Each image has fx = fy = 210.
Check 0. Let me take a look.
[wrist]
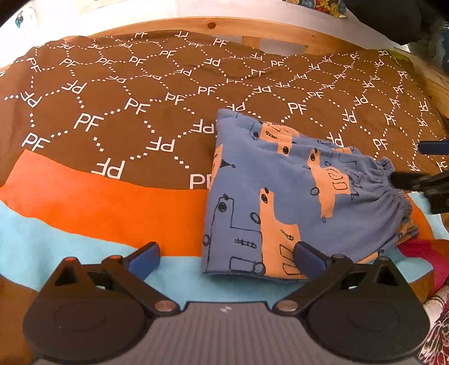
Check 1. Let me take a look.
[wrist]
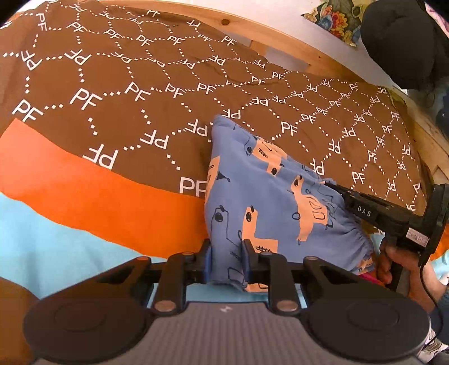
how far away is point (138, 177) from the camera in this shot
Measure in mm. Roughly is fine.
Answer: 185 mm
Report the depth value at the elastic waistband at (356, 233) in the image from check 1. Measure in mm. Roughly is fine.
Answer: 211 mm
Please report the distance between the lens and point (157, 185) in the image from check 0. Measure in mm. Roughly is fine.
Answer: 191 mm
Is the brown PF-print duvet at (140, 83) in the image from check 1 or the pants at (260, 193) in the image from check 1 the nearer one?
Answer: The pants
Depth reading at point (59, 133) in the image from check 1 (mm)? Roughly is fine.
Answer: 141 mm
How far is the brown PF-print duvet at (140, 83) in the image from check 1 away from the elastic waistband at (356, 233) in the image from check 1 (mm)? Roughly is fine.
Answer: 329 mm
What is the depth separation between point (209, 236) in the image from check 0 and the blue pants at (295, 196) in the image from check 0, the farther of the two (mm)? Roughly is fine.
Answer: 28 mm
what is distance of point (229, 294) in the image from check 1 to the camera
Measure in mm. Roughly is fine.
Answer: 142 mm
